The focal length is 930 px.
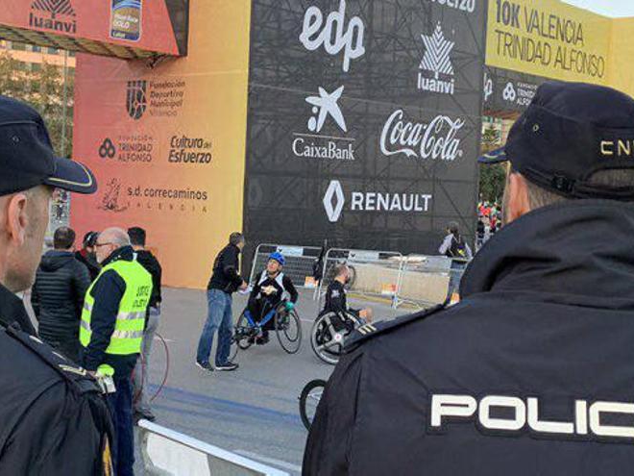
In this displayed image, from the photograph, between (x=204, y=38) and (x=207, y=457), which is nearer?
(x=207, y=457)

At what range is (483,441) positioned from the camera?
1675 mm

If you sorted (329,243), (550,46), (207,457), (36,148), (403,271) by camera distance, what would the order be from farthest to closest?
(550,46) > (329,243) > (403,271) > (207,457) > (36,148)

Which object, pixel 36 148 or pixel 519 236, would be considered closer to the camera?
pixel 519 236

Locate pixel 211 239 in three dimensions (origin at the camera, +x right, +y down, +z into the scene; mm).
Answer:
(-2456, 45, 21735)

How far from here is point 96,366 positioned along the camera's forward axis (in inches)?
286

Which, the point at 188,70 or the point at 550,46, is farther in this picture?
the point at 550,46

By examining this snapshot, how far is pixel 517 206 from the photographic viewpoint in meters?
1.95

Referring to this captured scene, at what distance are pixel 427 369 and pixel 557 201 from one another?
1.46 ft

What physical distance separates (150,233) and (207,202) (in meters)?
1.82

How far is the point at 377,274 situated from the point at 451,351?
61.8ft

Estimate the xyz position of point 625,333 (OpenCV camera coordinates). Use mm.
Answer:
(587, 181, 1759)

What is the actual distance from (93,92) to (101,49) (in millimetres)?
2652

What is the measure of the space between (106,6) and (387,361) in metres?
19.7

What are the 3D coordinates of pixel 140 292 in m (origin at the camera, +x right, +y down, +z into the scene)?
(-1.45, 0.45, 7.65)

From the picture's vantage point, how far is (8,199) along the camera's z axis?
6.98ft

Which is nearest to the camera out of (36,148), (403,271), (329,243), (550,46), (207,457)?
(36,148)

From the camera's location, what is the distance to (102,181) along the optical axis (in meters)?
23.5

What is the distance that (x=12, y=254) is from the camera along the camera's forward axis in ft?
7.16

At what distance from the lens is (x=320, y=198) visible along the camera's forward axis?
76.3ft

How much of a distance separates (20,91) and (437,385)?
45436 millimetres

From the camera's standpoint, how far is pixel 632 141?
1.88 m

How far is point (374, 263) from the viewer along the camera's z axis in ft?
68.4
